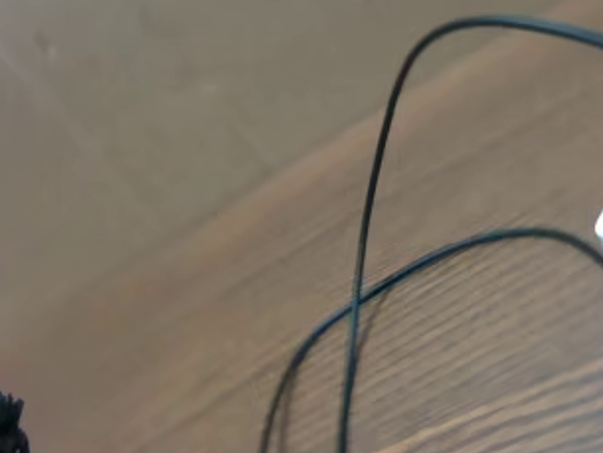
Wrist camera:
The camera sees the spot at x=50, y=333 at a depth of 72 centimeters.
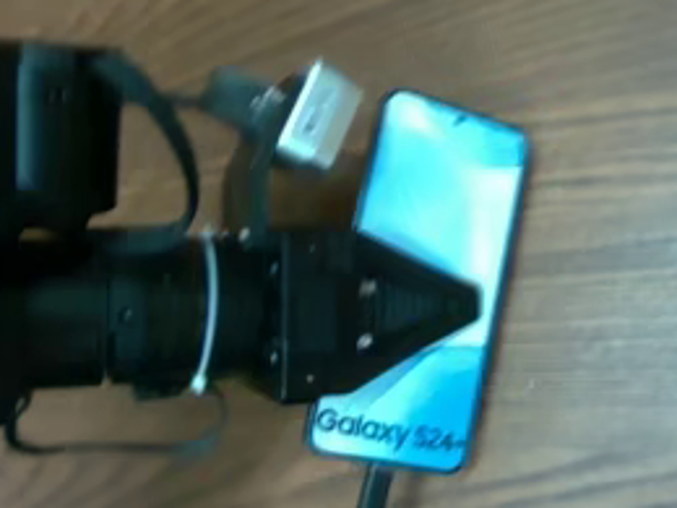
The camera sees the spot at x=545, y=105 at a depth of 41 centimeters.
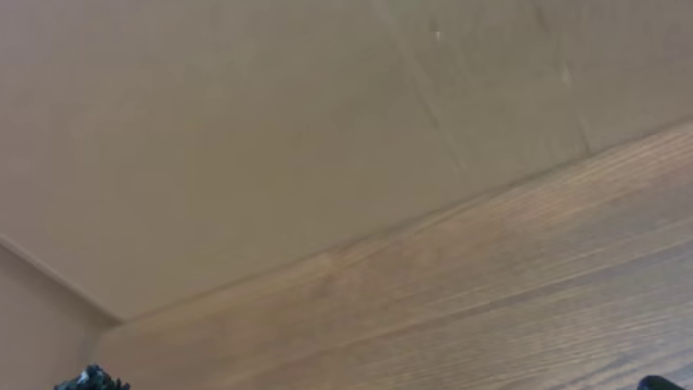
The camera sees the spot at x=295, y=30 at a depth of 54 centimeters.
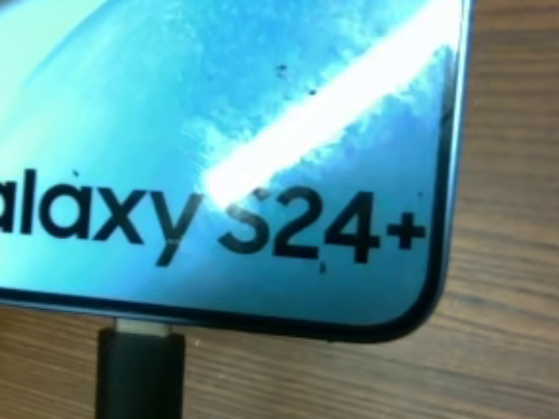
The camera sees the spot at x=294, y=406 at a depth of 28 centimeters.
